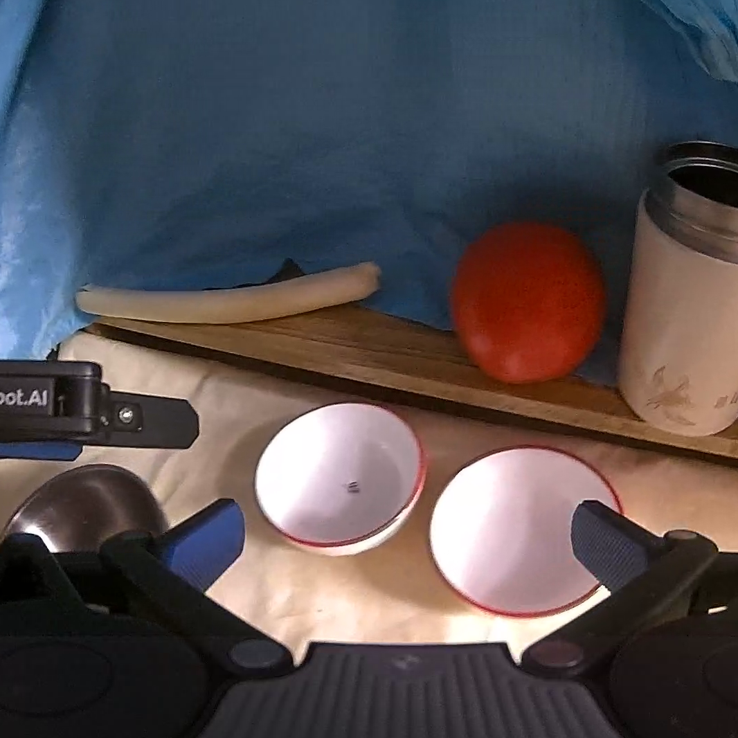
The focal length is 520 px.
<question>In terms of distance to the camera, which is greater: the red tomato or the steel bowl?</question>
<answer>steel bowl</answer>
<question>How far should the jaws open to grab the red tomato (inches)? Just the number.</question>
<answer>2.7</answer>
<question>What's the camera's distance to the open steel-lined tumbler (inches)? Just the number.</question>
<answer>6.0</answer>
